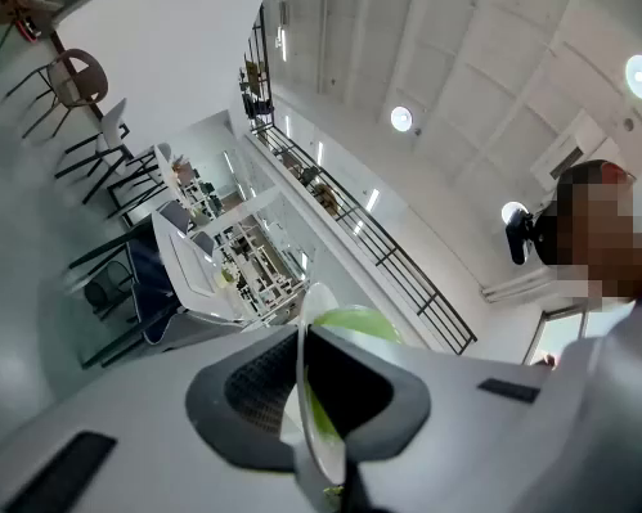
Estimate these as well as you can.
<question>How far does the camera sit from the spot at (x=375, y=251) (m)? Reply in plain English.</question>
<answer>It's 4.12 meters away.</answer>
<question>How far is the spot at (x=209, y=136) from the spot at (x=257, y=75) (m)? Reply in plain English.</question>
<answer>It's about 2.51 meters.</answer>
<question>What's the distance from my viewpoint to the spot at (x=140, y=117) (m)? Reply in plain English.</question>
<answer>Estimated at 1.73 meters.</answer>
